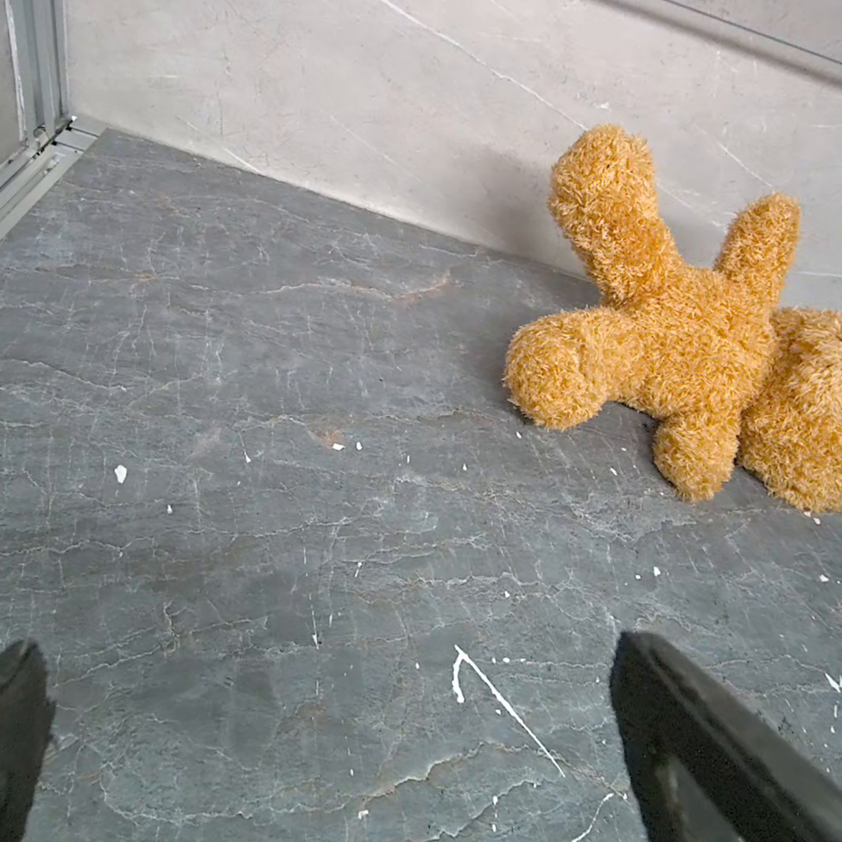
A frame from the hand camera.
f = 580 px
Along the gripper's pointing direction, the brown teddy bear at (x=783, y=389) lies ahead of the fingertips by 287 mm.
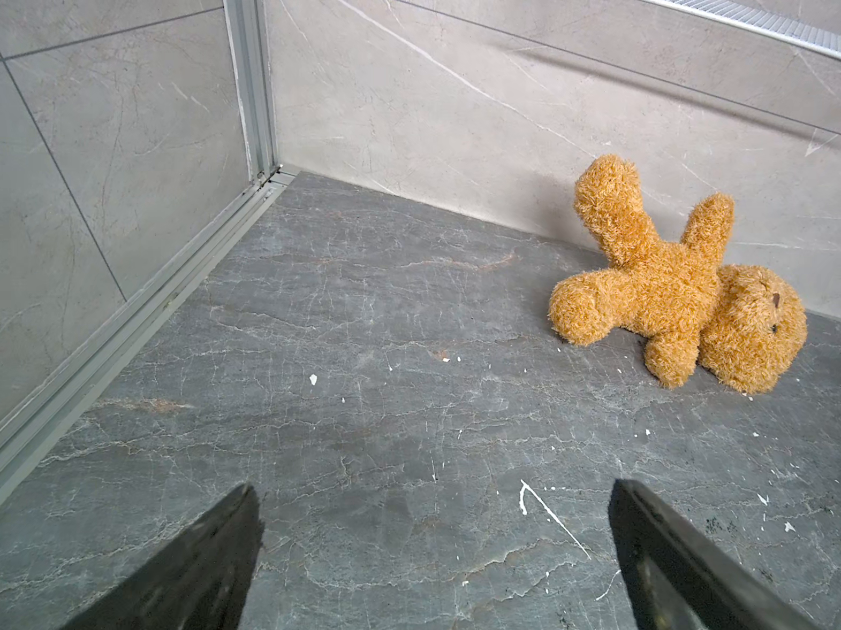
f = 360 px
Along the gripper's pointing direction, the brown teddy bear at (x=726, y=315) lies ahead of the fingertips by 287 mm.
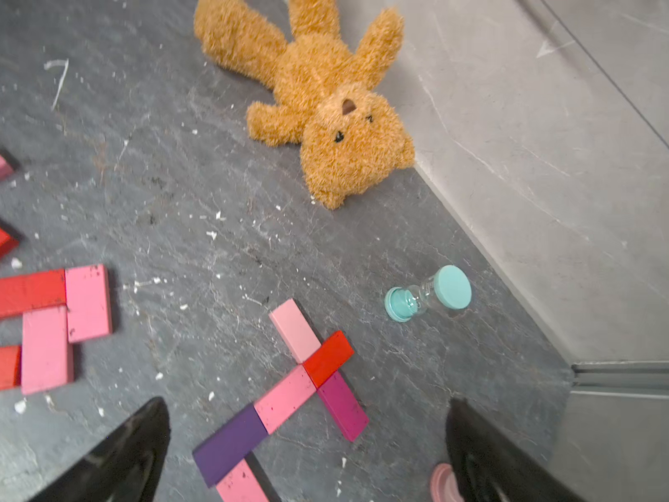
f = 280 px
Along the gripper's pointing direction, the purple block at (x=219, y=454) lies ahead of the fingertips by 83 mm.
